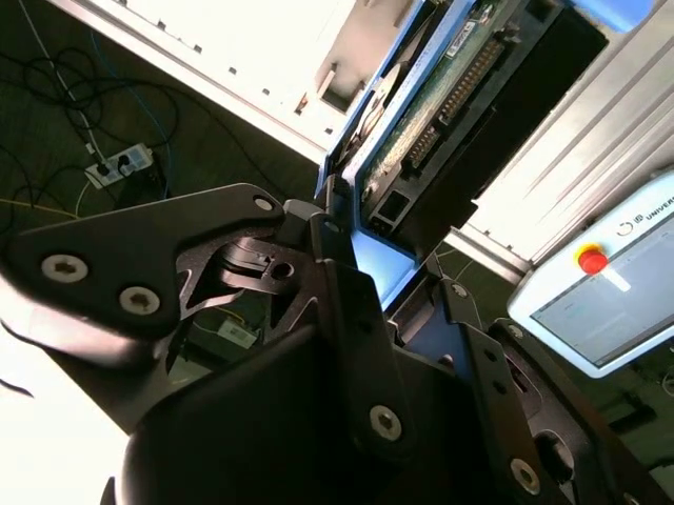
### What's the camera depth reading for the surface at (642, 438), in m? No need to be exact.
2.0

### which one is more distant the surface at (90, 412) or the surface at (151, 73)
surface at (151, 73)

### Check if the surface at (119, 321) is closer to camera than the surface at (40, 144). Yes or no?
yes

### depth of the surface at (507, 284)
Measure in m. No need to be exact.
1.6

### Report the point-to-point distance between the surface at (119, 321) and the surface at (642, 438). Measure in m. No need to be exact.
2.6

